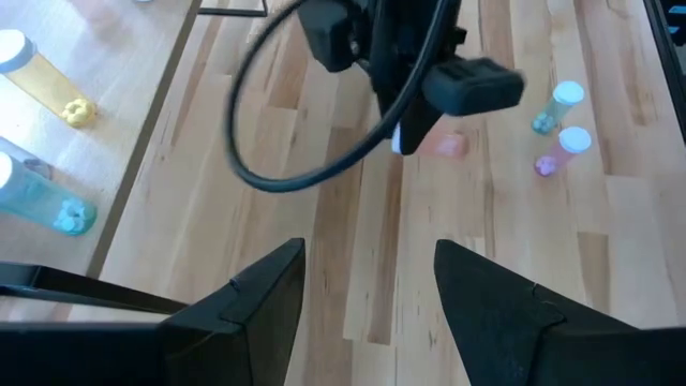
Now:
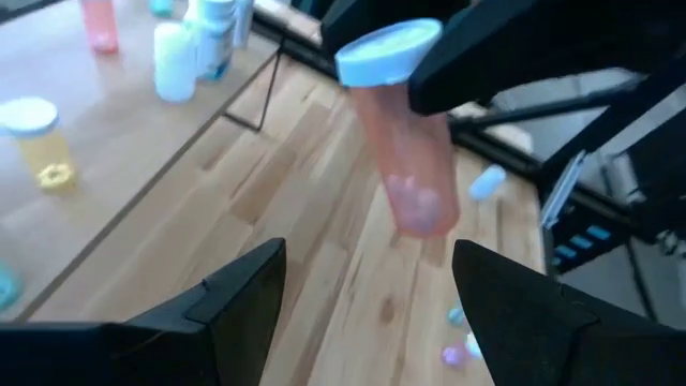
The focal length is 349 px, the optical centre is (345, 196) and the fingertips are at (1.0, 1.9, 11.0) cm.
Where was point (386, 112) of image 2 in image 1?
out of view
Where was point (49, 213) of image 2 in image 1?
[88, 145]
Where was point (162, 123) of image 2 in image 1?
[147, 26]
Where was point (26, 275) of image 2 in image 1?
[94, 201]
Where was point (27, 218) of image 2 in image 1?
[73, 154]
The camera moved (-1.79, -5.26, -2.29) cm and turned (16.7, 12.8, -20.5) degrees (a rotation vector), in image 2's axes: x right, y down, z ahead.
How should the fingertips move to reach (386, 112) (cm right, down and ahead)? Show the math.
Match in image 1: out of view, so can't triangulate
Depth by eye ≈ 9.7 cm
Right of the camera = (x − centre x) × depth / focal length = (386 − 345) × 9.7 / 349 = 1.1 cm
Down from the camera = (y − centre y) × depth / focal length = (112 − 196) × 9.7 / 349 = -2.3 cm
Offset = (right, down, depth) − fingertips = (1.1, -2.3, 9.7) − (1.0, 1.9, 11.0) = (0.1, -4.2, -1.3) cm
If I closed now, would that point be between the fingertips? no
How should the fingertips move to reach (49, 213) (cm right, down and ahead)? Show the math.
Match in image 1: (88, 145)
Lens distortion: small
Without the rotation = (88, 145) rotated by (-16.7, -12.8, 20.5) degrees = (-17, 128)
Parallax in y = 128 − 213 = -85 px
Pixels from centre = 128 − 196 = -68 px
Depth = (focal length × move down − pixels from centre × move ahead) / parallax = (349 × (-5.26) − (-68) × (-2.29)) / (-85) = (-1835.74 − 155.72) / (-85) = -1991.46 / (-85) = 23.4 cm
Right of the camera ≈ -20.1 cm
Down from the camera ≈ 1.2 cm
Offset = (right, down, depth) − fingertips = (-20.1, 1.2, 23.4) − (1.0, 1.9, 11.0) = (-21.1, -0.7, 12.4) cm
If I closed now, would that point be between the fingertips? no
